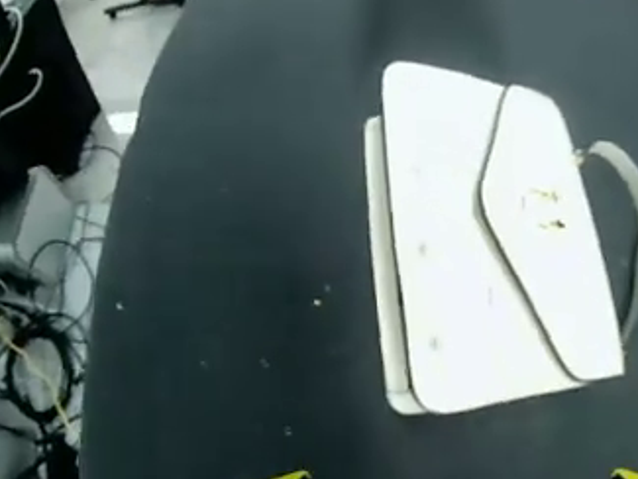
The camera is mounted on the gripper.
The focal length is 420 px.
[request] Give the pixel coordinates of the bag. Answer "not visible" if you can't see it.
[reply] (489, 236)
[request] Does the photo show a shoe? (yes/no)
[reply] no
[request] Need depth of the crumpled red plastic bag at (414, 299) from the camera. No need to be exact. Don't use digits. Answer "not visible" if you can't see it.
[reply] not visible
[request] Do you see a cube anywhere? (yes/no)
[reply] no
